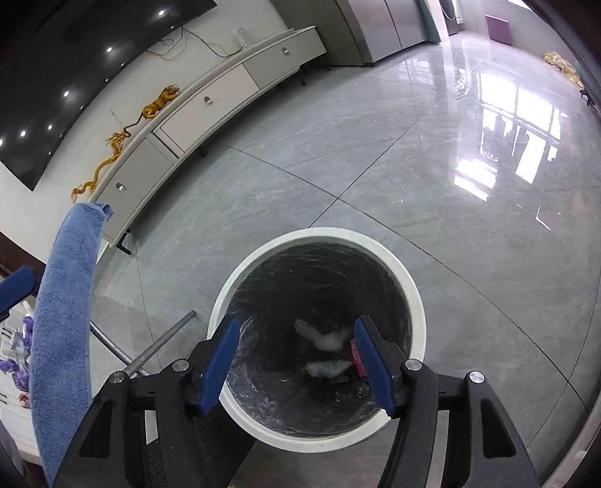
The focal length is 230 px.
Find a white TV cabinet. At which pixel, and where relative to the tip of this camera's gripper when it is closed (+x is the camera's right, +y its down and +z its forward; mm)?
(210, 98), offset (-452, -897, 801)

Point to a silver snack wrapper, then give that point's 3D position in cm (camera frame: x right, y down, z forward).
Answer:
(328, 368), at (5.2, 17.3, 34.4)

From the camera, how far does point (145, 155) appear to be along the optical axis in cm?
90.1

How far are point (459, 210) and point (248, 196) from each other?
2.271 ft

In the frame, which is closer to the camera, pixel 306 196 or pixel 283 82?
pixel 306 196

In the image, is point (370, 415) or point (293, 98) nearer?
point (370, 415)

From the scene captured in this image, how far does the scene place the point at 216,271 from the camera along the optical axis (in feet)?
2.36

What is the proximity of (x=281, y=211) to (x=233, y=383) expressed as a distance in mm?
558

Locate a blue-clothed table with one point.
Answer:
[62,307]

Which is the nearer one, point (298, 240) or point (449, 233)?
point (298, 240)

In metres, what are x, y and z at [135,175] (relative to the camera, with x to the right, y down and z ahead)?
(-0.832, -0.441, 0.916)

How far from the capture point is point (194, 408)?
60 millimetres

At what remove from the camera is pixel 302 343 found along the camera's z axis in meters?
0.39

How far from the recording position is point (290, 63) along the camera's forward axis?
1.01 meters

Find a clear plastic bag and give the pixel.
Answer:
[326, 339]

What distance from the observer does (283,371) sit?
0.34m

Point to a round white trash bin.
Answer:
[413, 289]

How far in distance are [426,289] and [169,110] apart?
1294mm

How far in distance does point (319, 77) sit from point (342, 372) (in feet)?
5.28

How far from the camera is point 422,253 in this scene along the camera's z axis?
0.47 m

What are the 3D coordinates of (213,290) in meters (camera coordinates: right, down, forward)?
(-0.261, 0.092, 0.688)

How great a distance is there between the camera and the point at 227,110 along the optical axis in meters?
1.03
